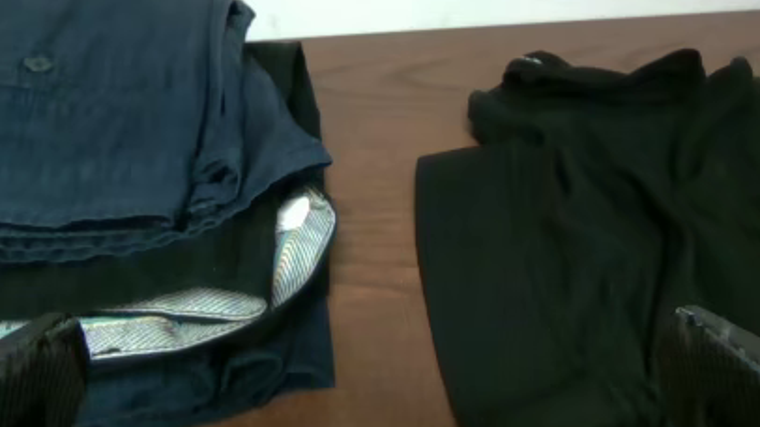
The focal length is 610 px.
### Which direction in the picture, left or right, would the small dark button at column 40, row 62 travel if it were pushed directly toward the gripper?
right

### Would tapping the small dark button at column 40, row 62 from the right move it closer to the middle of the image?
no

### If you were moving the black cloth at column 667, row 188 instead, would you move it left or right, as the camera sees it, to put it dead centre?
left

